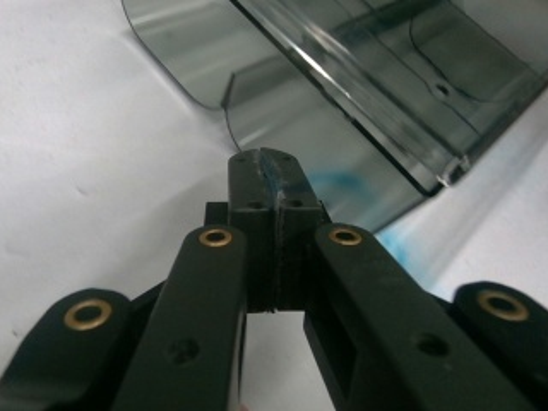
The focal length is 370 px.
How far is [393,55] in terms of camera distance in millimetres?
184

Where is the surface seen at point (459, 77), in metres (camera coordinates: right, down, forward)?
(0.093, -0.064, 0.194)

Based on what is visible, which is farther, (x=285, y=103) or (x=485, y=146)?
(x=485, y=146)

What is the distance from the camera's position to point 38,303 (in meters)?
0.089

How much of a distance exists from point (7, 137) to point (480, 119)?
0.195 metres

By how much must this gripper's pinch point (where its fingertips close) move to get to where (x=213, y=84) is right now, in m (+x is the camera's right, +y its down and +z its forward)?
(-0.018, -0.042, 0.033)

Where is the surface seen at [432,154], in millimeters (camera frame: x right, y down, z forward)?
(65, -21, 161)

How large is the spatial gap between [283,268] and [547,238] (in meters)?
0.140

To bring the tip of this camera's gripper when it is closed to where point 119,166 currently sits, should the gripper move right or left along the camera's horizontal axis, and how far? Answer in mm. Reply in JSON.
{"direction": "left", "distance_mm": 43}

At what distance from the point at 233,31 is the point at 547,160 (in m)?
0.160

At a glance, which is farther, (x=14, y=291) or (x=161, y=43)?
(x=161, y=43)

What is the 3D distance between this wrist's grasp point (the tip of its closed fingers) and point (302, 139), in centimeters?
4.0

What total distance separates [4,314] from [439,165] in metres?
0.159

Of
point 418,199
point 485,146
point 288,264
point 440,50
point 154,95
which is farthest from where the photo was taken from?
point 440,50

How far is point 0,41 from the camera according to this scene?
0.117 m

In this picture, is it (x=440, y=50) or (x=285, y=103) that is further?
(x=440, y=50)

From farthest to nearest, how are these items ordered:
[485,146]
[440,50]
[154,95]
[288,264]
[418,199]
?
1. [440,50]
2. [485,146]
3. [418,199]
4. [154,95]
5. [288,264]

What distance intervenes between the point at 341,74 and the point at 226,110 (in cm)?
6.0

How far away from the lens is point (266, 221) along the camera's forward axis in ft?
0.253

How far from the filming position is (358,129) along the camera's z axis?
0.153 metres

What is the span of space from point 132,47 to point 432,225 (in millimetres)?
131

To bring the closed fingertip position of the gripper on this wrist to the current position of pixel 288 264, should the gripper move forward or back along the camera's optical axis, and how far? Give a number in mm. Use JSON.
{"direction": "back", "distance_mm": 29}

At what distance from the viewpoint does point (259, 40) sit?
160 millimetres

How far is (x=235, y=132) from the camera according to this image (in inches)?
5.19

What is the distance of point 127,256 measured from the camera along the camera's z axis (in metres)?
0.102

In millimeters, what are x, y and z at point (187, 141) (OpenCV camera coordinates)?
(-30, -22, 125)

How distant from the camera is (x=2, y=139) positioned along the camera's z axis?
103 millimetres
